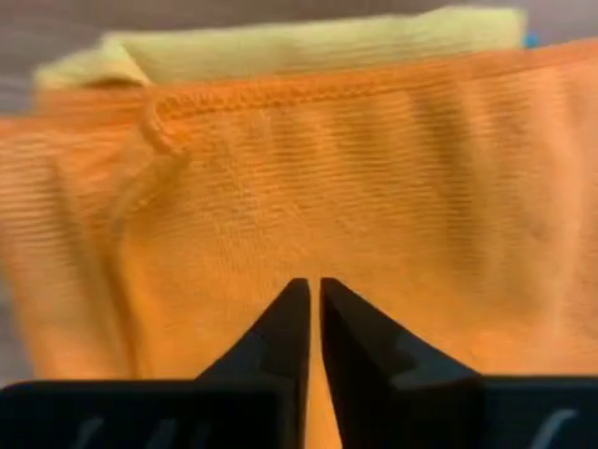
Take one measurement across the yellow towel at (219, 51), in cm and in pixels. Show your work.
True size ≈ 16.7 cm
Endpoints: (42, 65), (524, 28)
Size in pixels = √((524 - 42)² + (65 - 28)²) = 483 px
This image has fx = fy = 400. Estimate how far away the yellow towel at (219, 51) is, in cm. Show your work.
Depth = focal length · true size / size in pixels = 400 · 16.7 / 483 = 13.8 cm
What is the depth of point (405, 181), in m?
0.14
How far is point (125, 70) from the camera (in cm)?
12.8
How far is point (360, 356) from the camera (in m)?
0.07
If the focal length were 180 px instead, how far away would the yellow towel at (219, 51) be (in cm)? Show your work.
Depth = focal length · true size / size in pixels = 180 · 16.7 / 483 = 6.2 cm
